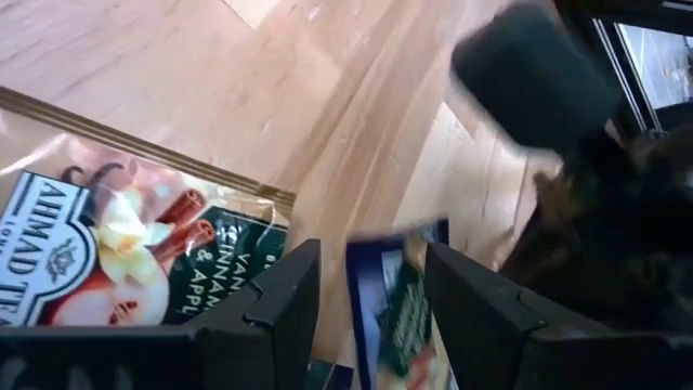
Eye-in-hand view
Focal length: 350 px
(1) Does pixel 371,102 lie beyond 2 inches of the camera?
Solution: Yes.
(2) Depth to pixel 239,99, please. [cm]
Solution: I'd say 11.2 centimeters.
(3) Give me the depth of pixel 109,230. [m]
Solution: Looks like 0.087 meters.
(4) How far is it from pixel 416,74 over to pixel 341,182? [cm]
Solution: 7.4 centimeters
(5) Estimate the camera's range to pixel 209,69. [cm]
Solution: That's 10.7 centimeters.
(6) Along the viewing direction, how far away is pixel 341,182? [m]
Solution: Somewhere near 0.134 meters.
